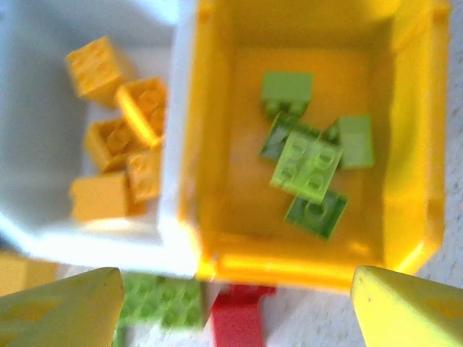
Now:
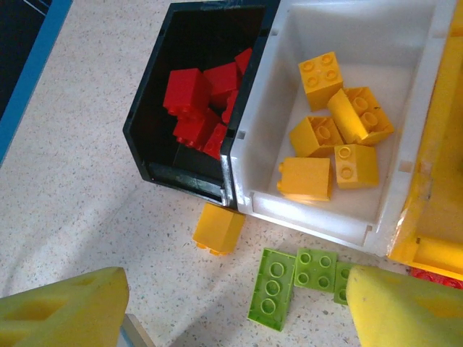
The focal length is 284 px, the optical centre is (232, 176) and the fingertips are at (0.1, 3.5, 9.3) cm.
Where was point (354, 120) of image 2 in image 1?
[142, 123]
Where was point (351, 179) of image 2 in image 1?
[151, 191]
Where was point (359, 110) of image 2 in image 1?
[147, 110]
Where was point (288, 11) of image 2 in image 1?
out of view
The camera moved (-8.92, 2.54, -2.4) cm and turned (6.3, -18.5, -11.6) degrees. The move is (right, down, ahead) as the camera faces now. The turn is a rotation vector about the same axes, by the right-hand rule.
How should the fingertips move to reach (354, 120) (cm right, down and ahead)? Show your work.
Same point in image 1: (142, 123)
Lens distortion: small
With the camera's turn undone = (142, 123) rotated by (-6.3, 18.5, 11.6) degrees = (245, 149)
Shift in x = 245 − 354 = -109 px
Pixels from centre = 245 − 232 = 13 px
Depth = (focal length × move right − pixels from centre × move ahead) / shift = (284 × (-8.92) − 13 × (-2.4)) / (-109) = (-2533.28 − (-31.2)) / (-109) = -2502.08 / (-109) = 23.0 cm
Right of the camera = (x − centre x) × depth / focal length = (354 − 232) × 23.0 / 284 = 9.9 cm
Down from the camera = (y − centre y) × depth / focal length = (120 − 176) × 23.0 / 284 = -4.5 cm
Offset = (right, down, depth) − fingertips = (9.9, -4.5, 23.0) − (0.1, 3.5, 9.3) = (9.8, -8.0, 13.7) cm
Would the fingertips close on that exact spot? no
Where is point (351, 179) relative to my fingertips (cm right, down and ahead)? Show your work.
Same point in image 1: (151, 191)
Lens distortion: small
With the camera's turn undone = (151, 191) rotated by (-6.3, 18.5, 11.6) degrees = (240, 214)
Shift in x = 240 − 351 = -111 px
Pixels from centre = 240 − 232 = 8 px
Depth = (focal length × move right − pixels from centre × move ahead) / shift = (284 × (-8.92) − 8 × (-2.4)) / (-111) = (-2533.28 − (-19.2)) / (-111) = -2514.08 / (-111) = 22.6 cm
Right of the camera = (x − centre x) × depth / focal length = (351 − 232) × 22.6 / 284 = 9.5 cm
Down from the camera = (y − centre y) × depth / focal length = (179 − 176) × 22.6 / 284 = 0.2 cm
Offset = (right, down, depth) − fingertips = (9.5, 0.2, 22.6) − (0.1, 3.5, 9.3) = (9.4, -3.3, 13.3) cm
Would the fingertips close on that exact spot? no
